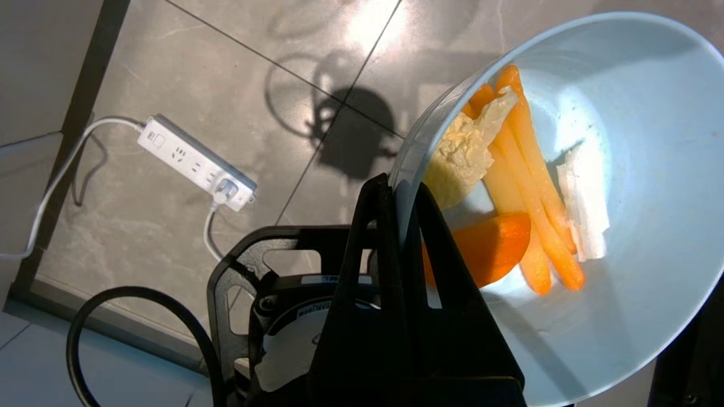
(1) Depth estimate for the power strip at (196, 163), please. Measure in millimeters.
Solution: 681
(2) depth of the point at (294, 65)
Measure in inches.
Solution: 26.0
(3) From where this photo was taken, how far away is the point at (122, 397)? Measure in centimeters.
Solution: 69.6
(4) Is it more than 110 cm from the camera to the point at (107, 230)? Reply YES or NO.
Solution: NO
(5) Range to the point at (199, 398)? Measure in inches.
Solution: 31.5
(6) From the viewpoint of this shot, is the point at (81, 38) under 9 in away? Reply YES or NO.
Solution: NO
